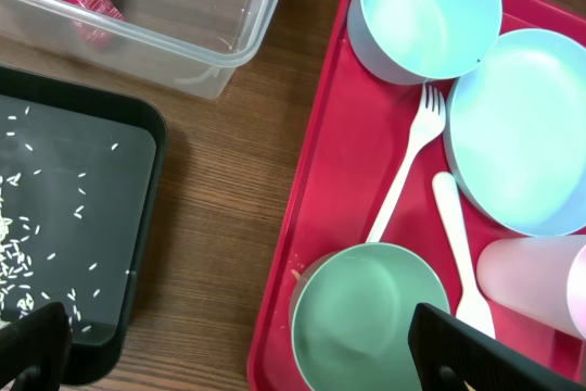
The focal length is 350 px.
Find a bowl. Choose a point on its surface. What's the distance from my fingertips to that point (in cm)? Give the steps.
Where the fingertips would meet: pixel (238, 321), depth ≈ 9.5 cm
Bowl: pixel (421, 39), depth ≈ 31.0 cm
Ahead = object depth - fingertip depth = 31.0 - 9.5 = 21.5 cm
Right of the fingertips ≈ 16.0 cm
Down from the fingertips ≈ -17.3 cm
Distance = sqrt(ahead^2 + right^2 + down^2) = sqrt(21.5^2 + 16.0^2 + (-17.3)^2) = 31.9 cm
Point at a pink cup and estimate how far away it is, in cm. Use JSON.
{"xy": [532, 272], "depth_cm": 25.5}
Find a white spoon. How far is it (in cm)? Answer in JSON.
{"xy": [474, 314], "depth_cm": 30.0}
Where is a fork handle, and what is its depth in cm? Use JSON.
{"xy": [387, 207], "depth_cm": 29.1}
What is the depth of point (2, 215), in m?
0.248
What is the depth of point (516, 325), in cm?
31.7
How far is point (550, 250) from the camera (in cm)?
25.1
